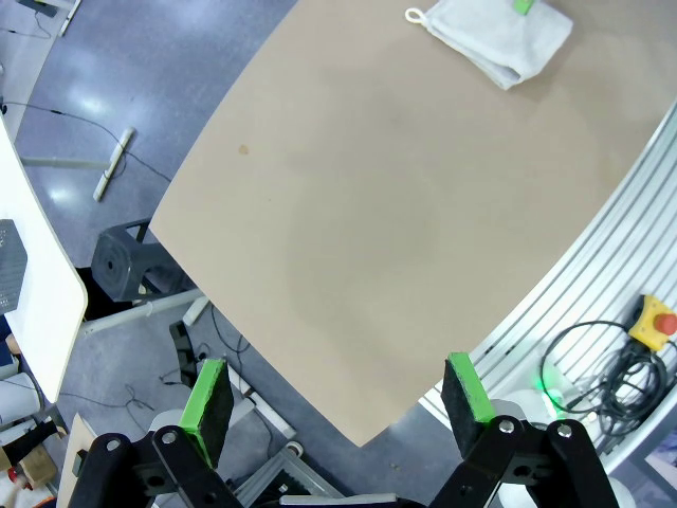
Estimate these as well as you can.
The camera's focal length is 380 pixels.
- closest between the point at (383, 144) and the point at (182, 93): the point at (383, 144)
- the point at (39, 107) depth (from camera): 2.24 m
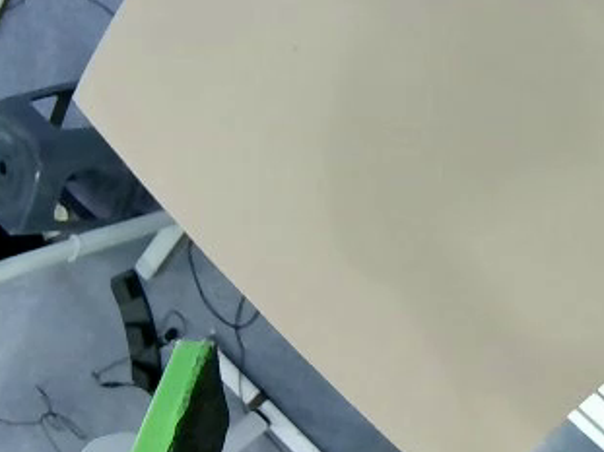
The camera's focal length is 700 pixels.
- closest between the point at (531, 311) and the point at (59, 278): the point at (531, 311)
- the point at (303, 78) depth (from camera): 0.63 m
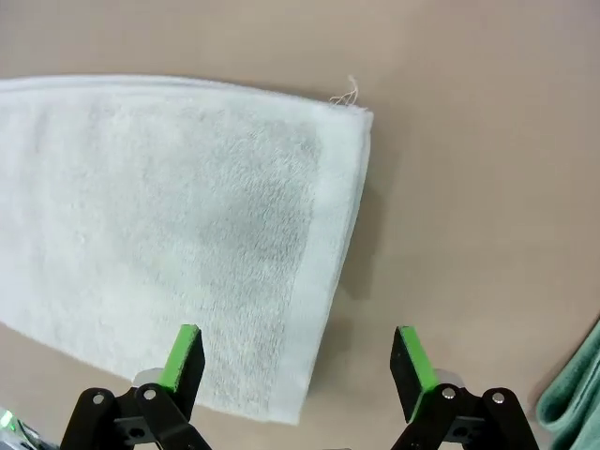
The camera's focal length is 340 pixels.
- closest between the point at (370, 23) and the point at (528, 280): the point at (370, 23)
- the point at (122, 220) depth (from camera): 0.16 m
